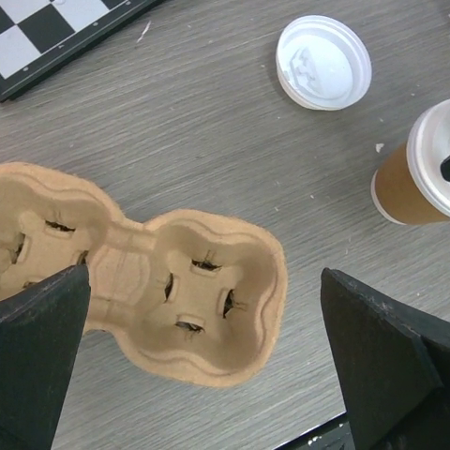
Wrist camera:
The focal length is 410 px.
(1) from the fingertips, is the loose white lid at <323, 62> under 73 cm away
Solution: Yep
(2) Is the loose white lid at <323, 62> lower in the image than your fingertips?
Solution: Nope.
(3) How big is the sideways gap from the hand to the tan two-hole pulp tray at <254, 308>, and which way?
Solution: Best guess: 3.1 cm to the right.
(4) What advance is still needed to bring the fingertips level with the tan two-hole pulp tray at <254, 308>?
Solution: Something like 4.5 cm.
